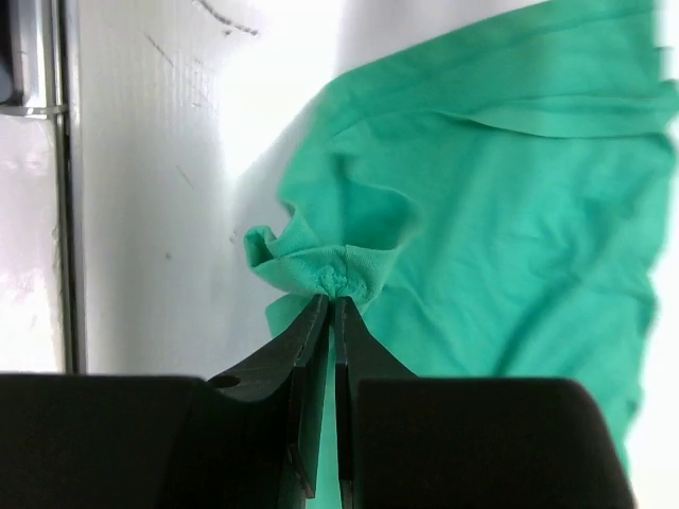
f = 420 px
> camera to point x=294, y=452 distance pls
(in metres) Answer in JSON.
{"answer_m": 0.061}
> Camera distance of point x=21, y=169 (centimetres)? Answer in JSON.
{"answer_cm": 21.5}
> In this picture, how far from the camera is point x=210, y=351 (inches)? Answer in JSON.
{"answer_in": 10.5}
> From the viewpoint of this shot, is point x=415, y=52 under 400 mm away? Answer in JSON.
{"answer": true}
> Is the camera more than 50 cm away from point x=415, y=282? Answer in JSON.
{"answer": false}
